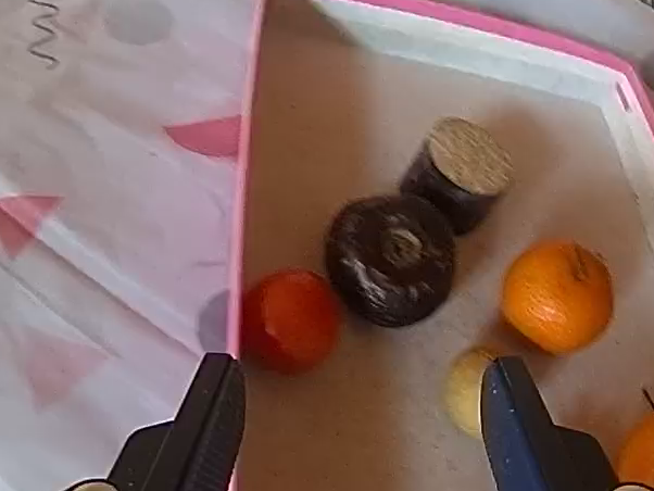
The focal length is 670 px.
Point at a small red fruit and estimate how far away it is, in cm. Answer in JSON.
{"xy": [289, 323], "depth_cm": 17.4}
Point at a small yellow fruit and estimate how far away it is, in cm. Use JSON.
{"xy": [464, 377], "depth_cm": 18.7}
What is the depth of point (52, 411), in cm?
16.1
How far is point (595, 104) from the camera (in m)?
0.324
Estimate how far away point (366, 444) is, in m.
0.184
